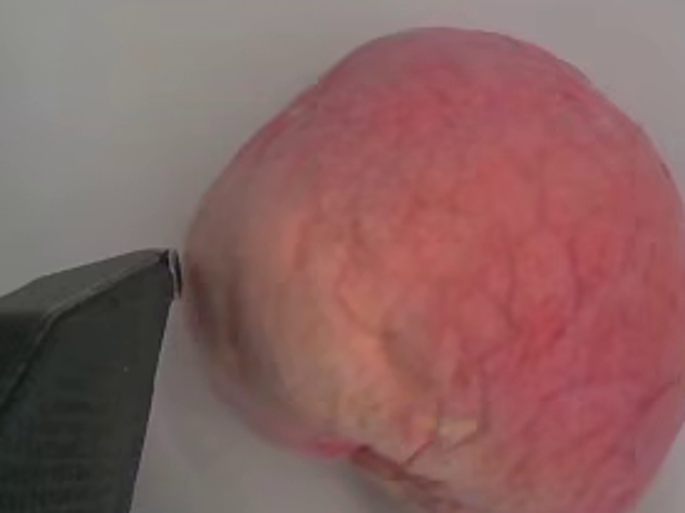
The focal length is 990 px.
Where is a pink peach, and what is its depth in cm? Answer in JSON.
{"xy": [440, 283], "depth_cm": 9.4}
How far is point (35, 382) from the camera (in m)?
0.07
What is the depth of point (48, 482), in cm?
7.0
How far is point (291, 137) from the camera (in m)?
0.09
